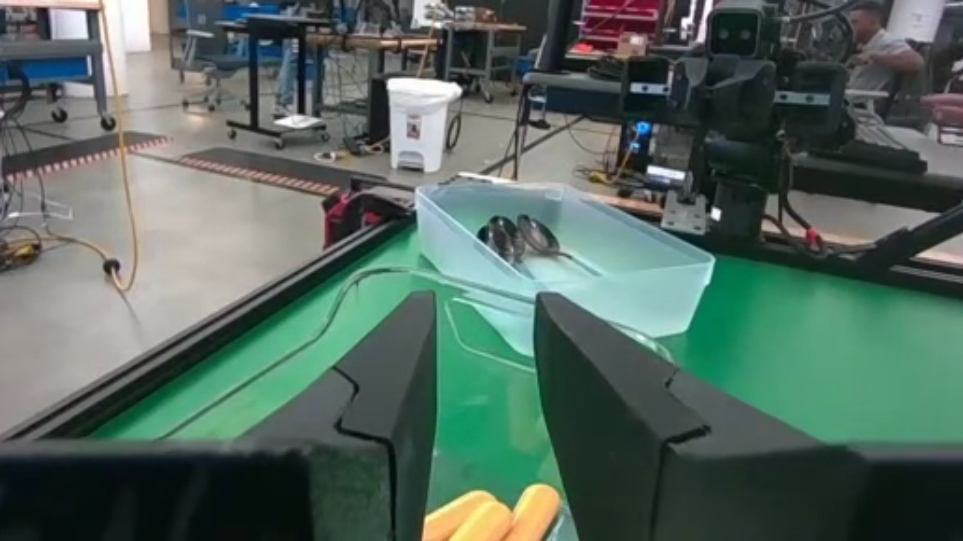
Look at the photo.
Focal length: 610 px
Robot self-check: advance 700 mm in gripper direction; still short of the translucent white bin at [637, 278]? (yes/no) No
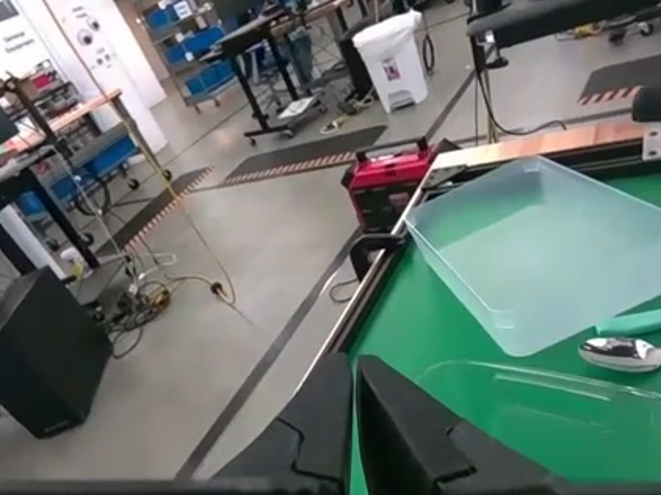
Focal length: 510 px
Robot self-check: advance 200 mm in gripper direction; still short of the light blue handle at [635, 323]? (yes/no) Yes
